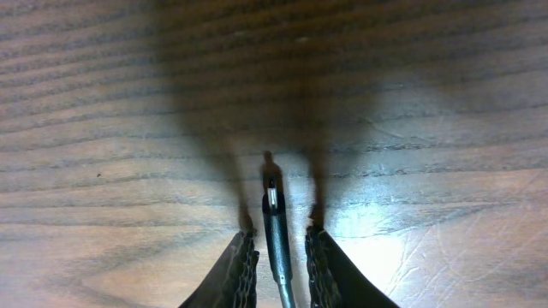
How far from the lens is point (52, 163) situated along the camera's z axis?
8.5cm

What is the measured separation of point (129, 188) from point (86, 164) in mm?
14

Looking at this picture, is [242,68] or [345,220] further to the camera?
[345,220]

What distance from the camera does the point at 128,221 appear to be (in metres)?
0.098

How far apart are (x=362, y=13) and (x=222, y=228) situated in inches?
3.00

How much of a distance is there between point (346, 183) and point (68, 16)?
7.8 cm

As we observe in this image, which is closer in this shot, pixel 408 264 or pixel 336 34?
pixel 336 34

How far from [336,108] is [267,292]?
0.287 feet

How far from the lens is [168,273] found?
11.7 centimetres

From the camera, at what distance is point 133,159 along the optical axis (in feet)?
0.266

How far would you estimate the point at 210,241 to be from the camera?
0.332ft

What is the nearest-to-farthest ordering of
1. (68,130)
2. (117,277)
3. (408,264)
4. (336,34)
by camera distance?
(336,34) < (68,130) < (408,264) < (117,277)

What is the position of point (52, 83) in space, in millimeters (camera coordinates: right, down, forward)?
(-55, -17, 69)

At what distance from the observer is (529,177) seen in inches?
2.84

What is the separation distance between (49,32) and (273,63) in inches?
1.98

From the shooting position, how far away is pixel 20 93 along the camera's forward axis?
0.234ft

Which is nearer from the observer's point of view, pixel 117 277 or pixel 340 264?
pixel 340 264

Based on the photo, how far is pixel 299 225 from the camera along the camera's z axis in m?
0.091

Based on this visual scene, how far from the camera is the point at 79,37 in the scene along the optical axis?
6.1 cm

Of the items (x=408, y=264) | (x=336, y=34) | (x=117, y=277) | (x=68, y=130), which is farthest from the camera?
(x=117, y=277)

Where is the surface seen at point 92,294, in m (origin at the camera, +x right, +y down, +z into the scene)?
(-0.088, 0.070, 0.136)

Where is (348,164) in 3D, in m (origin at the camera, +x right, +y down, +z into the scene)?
(0.021, 0.003, 0.075)
